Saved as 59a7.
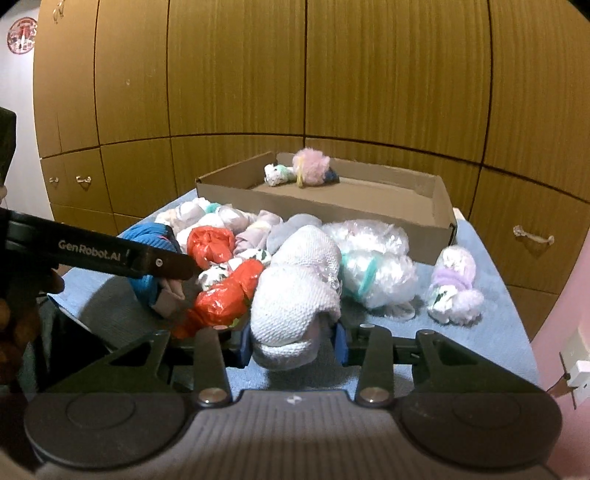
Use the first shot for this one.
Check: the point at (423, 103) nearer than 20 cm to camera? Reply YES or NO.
NO
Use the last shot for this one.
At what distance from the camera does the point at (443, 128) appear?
36.2 cm
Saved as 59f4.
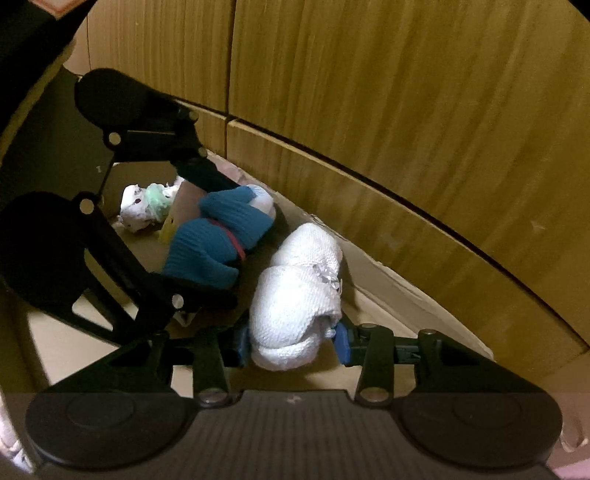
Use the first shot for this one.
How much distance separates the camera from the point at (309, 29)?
34.7 cm
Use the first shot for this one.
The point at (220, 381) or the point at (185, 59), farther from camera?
the point at (185, 59)
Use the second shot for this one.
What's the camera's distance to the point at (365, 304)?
20.6 cm
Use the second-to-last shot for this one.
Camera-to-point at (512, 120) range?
30.3 cm
